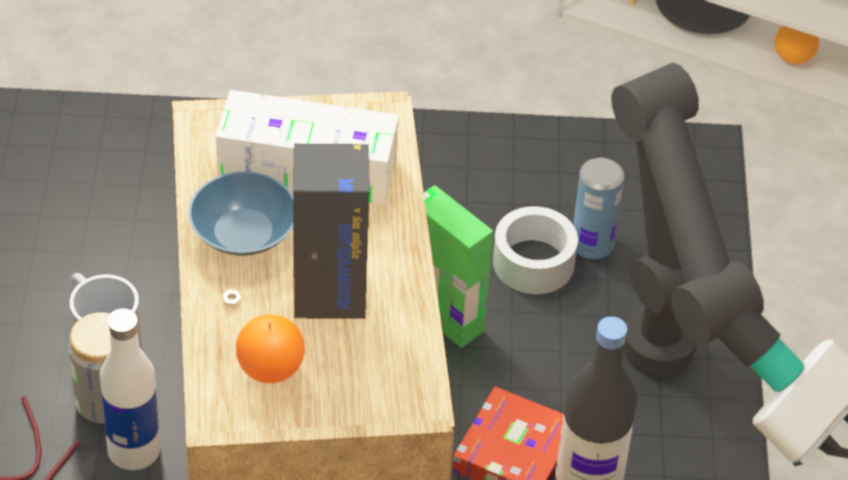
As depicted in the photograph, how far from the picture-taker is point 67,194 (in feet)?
9.69

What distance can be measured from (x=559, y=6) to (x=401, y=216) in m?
1.65

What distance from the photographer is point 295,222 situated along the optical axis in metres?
2.33

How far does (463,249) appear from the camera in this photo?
2.69 m

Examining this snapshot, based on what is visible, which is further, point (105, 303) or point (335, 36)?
point (335, 36)

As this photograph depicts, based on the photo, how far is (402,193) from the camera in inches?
100.93

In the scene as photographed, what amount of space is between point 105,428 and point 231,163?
1.149 ft

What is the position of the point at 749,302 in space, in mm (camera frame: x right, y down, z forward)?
(341, 66, 2468)

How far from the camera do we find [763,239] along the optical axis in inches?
150.31

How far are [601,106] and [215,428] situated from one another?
178.8 centimetres

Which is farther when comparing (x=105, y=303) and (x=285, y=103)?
(x=105, y=303)

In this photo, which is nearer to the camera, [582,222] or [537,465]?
[537,465]

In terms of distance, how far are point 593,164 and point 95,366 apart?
0.65 meters

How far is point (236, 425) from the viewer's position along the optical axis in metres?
2.35

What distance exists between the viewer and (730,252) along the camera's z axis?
2932 mm

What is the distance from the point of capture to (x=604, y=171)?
2.83 m

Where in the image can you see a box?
(458,265)

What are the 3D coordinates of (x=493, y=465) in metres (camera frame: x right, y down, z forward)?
(0.079, 0.255, 2.663)
